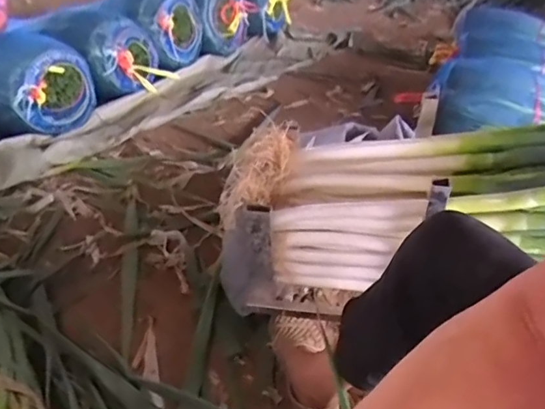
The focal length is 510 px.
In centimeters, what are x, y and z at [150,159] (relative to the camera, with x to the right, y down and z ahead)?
(-35.7, -12.8, 151.9)

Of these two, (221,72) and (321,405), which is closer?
(321,405)

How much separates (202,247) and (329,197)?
1.455ft

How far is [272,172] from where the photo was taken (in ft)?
2.809

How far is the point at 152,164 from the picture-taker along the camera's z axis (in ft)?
4.959

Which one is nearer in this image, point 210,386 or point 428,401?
point 428,401

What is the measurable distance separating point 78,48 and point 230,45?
0.789 m

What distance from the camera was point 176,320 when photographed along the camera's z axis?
3.378 feet

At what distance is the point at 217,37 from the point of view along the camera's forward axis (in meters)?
2.214

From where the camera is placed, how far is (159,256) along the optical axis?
1.194 meters

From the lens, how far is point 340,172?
0.885 meters

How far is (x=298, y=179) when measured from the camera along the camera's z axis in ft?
2.909

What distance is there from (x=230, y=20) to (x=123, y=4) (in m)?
0.529

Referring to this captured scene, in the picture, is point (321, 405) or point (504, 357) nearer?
point (504, 357)

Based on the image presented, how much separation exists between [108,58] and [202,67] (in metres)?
0.423

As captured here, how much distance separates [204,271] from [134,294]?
0.515 ft

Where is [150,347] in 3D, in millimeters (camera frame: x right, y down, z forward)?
(-235, 276, 976)

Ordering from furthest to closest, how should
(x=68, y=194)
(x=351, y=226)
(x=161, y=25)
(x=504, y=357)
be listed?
(x=161, y=25)
(x=68, y=194)
(x=351, y=226)
(x=504, y=357)

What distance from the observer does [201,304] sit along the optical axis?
1.069 metres

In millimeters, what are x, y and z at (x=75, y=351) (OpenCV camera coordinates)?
(-358, 268, 929)

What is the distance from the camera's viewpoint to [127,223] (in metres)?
1.295

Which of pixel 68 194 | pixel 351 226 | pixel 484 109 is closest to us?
pixel 351 226

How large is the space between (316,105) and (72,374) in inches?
51.95
